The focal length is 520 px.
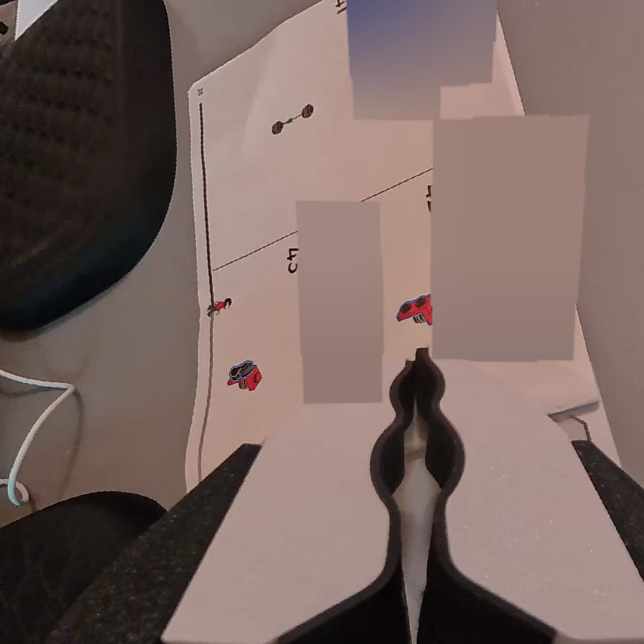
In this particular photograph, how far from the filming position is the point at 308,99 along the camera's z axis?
8.55 inches

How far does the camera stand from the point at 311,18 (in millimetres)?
234

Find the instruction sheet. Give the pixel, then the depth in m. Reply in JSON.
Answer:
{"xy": [258, 191], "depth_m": 0.216}

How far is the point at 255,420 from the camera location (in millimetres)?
175

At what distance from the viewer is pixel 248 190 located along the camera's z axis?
220 mm

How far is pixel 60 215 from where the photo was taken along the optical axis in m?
0.257

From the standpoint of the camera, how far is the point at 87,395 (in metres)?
0.235

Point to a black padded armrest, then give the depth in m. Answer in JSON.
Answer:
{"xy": [69, 144], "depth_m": 0.274}

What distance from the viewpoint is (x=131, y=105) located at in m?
0.262

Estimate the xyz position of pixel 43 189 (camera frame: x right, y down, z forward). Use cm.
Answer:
(-11.6, -5.3, 27.3)

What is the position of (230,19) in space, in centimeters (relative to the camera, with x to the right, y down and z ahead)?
(-3.5, -13.1, 27.1)

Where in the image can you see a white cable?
[25, 446]

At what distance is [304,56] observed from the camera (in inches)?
8.98
